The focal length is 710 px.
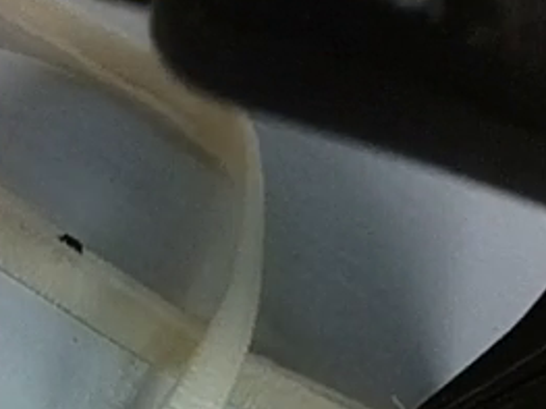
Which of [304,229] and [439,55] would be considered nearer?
[439,55]

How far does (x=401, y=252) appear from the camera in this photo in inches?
5.70

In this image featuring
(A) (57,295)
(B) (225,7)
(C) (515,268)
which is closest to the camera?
(B) (225,7)

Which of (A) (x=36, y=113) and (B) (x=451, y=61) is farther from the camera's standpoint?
(A) (x=36, y=113)

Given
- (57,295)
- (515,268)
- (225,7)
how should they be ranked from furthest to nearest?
(515,268)
(57,295)
(225,7)

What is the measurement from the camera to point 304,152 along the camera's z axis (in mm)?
145

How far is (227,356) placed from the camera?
128 millimetres

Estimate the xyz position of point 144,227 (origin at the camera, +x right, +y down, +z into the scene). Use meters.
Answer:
(-0.024, 0.004, 0.131)

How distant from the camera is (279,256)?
0.449ft

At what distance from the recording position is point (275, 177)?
0.463 feet

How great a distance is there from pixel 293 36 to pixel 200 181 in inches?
4.14

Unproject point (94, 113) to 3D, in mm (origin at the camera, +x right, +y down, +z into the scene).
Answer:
(-34, -18, 134)

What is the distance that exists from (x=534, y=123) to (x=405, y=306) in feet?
0.36

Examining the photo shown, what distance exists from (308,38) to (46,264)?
10.2 centimetres

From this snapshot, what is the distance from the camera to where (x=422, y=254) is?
14.6 centimetres

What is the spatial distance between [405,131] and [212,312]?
9.9 cm

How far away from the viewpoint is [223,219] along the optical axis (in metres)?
0.14

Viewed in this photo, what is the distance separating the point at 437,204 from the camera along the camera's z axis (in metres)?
0.15

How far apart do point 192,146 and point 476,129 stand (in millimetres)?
107

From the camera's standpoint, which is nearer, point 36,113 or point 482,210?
point 36,113

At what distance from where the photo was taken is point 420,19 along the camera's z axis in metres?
0.03

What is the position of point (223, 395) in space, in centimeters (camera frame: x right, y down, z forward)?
(-0.9, 3.5, 12.6)
